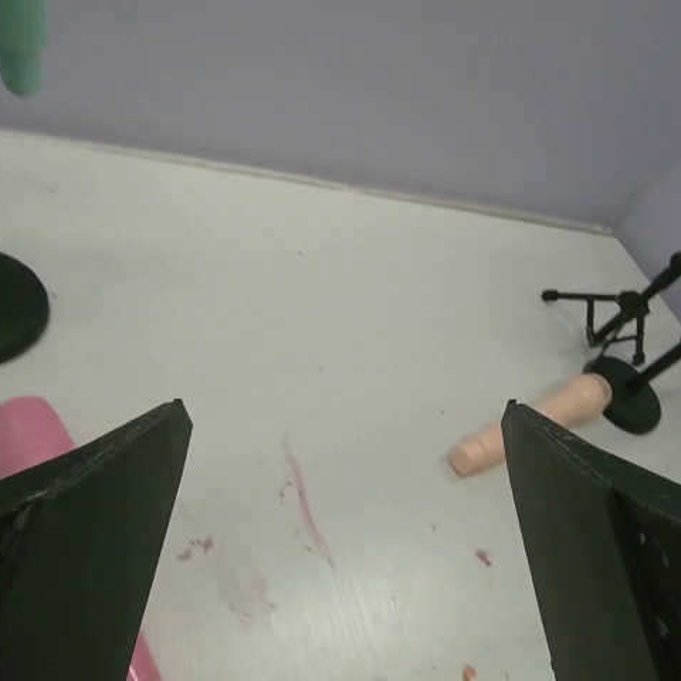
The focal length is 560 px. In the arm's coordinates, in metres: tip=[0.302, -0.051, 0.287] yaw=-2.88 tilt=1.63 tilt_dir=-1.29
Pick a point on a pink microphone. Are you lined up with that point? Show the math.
Pink microphone: pixel (26, 432)
Where the gripper would land if lowered straight down: (176, 663)
Gap right in the picture ≈ -0.121 m
Gap up in the picture ≈ 0.103 m
Picture right, in the arm's axes = (cos(yaw), sin(yaw)) = (cos(-2.88), sin(-2.88)) = (-0.966, -0.259)
Picture up, in the arm's axes = (-sin(yaw), cos(yaw)) = (0.259, -0.966)
Move = gap right × picture right + gap up × picture up = -0.121 × (-0.966, -0.259) + 0.103 × (0.259, -0.966) = (0.144, -0.068) m
Goal = tip + move = (0.302, -0.051) + (0.144, -0.068) = (0.446, -0.119) m
Distance to move = √(0.144² + (-0.068)²) = 0.159 m
Lined up (within 0.02 m)? 0.159 ≥ 0.02, so no
